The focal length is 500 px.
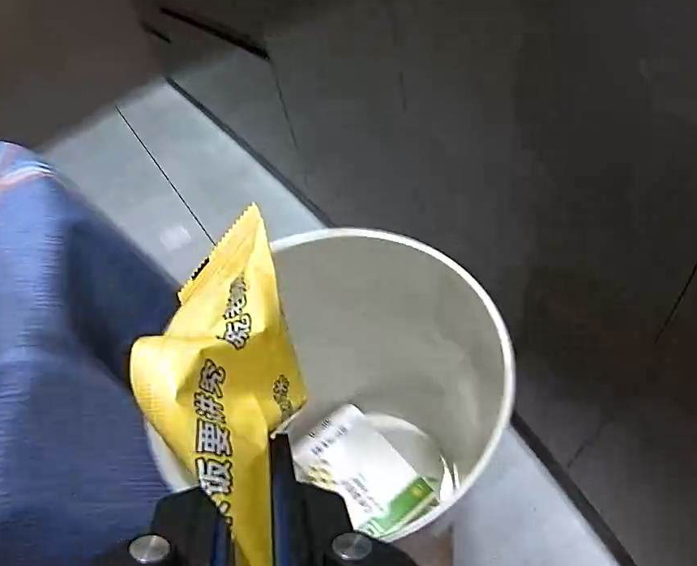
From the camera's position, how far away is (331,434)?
42.1 centimetres

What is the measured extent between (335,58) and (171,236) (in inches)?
25.82

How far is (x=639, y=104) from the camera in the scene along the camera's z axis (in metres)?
0.261

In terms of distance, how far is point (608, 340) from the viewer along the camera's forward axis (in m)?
0.405

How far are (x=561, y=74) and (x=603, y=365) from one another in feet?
0.868

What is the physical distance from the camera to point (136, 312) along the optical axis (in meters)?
0.285

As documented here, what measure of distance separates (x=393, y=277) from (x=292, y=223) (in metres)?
0.740

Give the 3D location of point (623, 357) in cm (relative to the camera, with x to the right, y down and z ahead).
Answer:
(24.8, 5.9, 39.3)

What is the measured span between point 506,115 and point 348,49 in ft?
0.763

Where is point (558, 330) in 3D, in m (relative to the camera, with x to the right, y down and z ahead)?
(0.215, 0.044, 0.474)

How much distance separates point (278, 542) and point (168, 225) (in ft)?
3.658

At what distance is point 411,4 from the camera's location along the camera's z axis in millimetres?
394

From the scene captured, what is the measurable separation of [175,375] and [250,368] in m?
0.020

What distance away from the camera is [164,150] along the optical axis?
1327mm

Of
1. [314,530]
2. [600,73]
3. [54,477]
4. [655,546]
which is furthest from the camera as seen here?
[655,546]

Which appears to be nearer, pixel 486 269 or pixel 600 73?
pixel 600 73

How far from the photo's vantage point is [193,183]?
46.79 inches

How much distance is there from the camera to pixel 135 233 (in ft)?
3.619

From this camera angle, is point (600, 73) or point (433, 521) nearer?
point (433, 521)

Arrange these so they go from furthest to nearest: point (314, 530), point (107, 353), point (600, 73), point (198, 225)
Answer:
point (198, 225), point (600, 73), point (107, 353), point (314, 530)

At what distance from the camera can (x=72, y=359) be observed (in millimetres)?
193

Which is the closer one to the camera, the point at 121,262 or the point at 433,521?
the point at 433,521

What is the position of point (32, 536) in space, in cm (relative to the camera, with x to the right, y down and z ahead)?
(-11.3, 9.3, 13.9)
